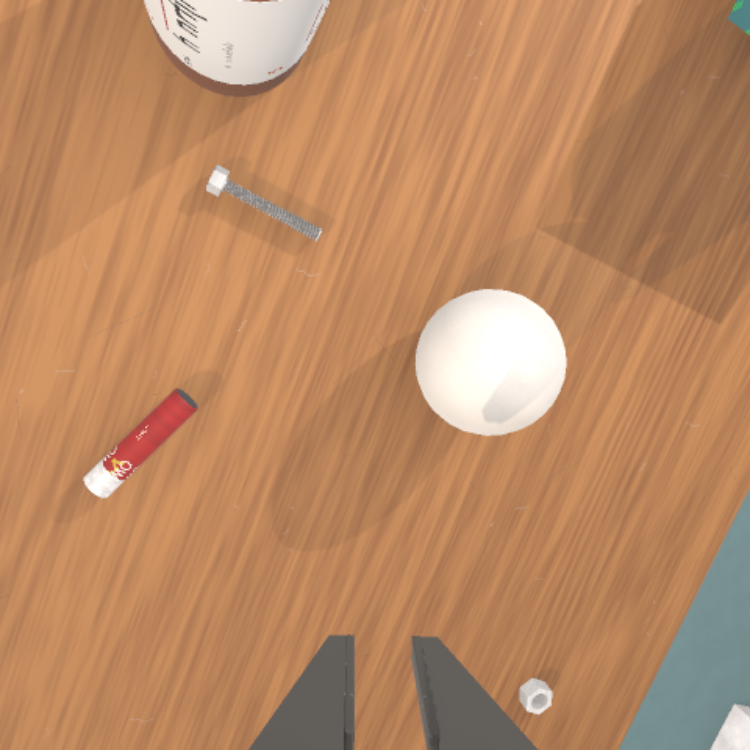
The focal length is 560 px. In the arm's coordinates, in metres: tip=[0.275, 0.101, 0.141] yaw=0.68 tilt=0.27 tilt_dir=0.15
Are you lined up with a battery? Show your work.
Battery: at (139, 444)
Spot straight below the gripper: (312, 477)
Offset right in the image ≈ -0.060 m
Offset up in the image ≈ 0.021 m
Image right, in the arm's axes = (cos(yaw), sin(yaw)) = (cos(0.68), sin(0.68)) = (0.778, 0.629)
Image up, in the arm's axes = (-sin(yaw), cos(yaw)) = (-0.629, 0.778)
Move = offset right · image right + offset up · image up = -0.060 · (0.778, 0.629) + 0.021 · (-0.629, 0.778) = (-0.060, -0.021) m
Target = tip + move = (0.275, 0.101) + (-0.060, -0.021) = (0.215, 0.080) m
Distance to move = √((-0.060)² + (-0.021)²) = 0.064 m
Lined up (within 0.02 m)? 0.064 ≥ 0.02, so no
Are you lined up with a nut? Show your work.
Nut: at (535, 696)
Spot straight below the gripper: (312, 477)
Offset right in the image ≈ 0.102 m
Offset up in the image ≈ -0.114 m
Image right, in the arm's axes = (cos(yaw), sin(yaw)) = (cos(0.68), sin(0.68)) = (0.778, 0.629)
Image up, in the arm's axes = (-sin(yaw), cos(yaw)) = (-0.629, 0.778)
Move = offset right · image right + offset up · image up = 0.102 · (0.778, 0.629) + (-0.114) · (-0.629, 0.778) = (0.151, -0.025) m
Target = tip + move = (0.275, 0.101) + (0.151, -0.025) = (0.426, 0.076) m
Distance to move = √(0.151² + (-0.025)²) = 0.153 m
Lined up (within 0.02 m)? 0.153 ≥ 0.02, so no
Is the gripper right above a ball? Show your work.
Ball: at (491, 361)
Spot straight below the gripper: (312, 477)
Offset right in the image ≈ 0.048 m
Offset up in the image ≈ 0.053 m
Image right, in the arm's axes = (cos(yaw), sin(yaw)) = (cos(0.68), sin(0.68)) = (0.778, 0.629)
Image up, in the arm's axes = (-sin(yaw), cos(yaw)) = (-0.629, 0.778)
Move = offset right · image right + offset up · image up = 0.048 · (0.778, 0.629) + 0.053 · (-0.629, 0.778) = (0.004, 0.071) m
Target = tip + move = (0.275, 0.101) + (0.004, 0.071) = (0.279, 0.172) m
Distance to move = √(0.004² + 0.071²) = 0.071 m
Lined up (within 0.02 m)? 0.071 ≥ 0.02, so no
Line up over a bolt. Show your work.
Bolt: at (258, 202)
Spot straight below the gripper: (312, 477)
Offset right in the image ≈ -0.017 m
Offset up in the image ≈ 0.101 m
Image right, in the arm's axes = (cos(yaw), sin(yaw)) = (cos(0.68), sin(0.68)) = (0.778, 0.629)
Image up, in the arm's axes = (-sin(yaw), cos(yaw)) = (-0.629, 0.778)
Move = offset right · image right + offset up · image up = -0.017 · (0.778, 0.629) + 0.101 · (-0.629, 0.778) = (-0.077, 0.068) m
Target = tip + move = (0.275, 0.101) + (-0.077, 0.068) = (0.198, 0.169) m
Distance to move = √((-0.077)² + 0.068²) = 0.103 m
Lined up already (within 0.02 m)? 0.103 ≥ 0.02, so no
